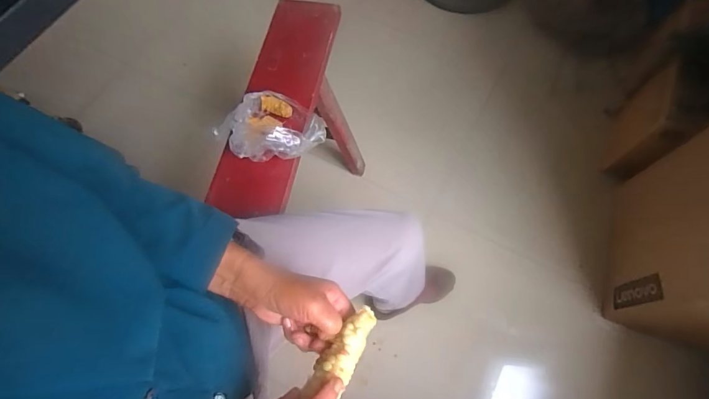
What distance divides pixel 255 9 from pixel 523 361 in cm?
210.0

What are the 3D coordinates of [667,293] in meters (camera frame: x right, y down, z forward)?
(0.653, 0.196, 0.777)

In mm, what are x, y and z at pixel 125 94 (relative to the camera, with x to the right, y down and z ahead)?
(-868, -399, 1412)

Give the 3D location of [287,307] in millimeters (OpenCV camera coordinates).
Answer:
(-64, 104, 356)

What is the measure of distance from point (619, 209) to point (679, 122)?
26.9 centimetres

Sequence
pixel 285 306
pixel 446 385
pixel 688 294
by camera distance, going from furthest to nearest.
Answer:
pixel 446 385
pixel 688 294
pixel 285 306

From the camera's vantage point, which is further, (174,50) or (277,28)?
(174,50)

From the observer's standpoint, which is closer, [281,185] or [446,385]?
[281,185]

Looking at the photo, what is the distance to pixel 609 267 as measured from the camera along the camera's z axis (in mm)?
989

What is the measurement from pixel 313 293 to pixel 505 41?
4.595 feet

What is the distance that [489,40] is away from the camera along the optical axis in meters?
1.423

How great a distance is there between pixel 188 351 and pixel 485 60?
4.641 feet

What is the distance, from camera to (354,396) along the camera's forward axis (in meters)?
0.890

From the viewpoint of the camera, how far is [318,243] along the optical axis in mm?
527

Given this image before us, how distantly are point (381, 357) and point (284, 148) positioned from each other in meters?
0.610

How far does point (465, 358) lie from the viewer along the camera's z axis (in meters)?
0.936

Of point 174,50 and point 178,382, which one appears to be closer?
point 178,382

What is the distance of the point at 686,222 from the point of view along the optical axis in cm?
82.7

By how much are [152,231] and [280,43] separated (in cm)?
51.9

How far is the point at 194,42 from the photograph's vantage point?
148.8cm

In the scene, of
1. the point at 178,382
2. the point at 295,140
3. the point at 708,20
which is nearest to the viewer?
the point at 178,382

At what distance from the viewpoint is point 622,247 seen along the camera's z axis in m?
0.972

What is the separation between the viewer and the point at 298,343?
0.375 metres
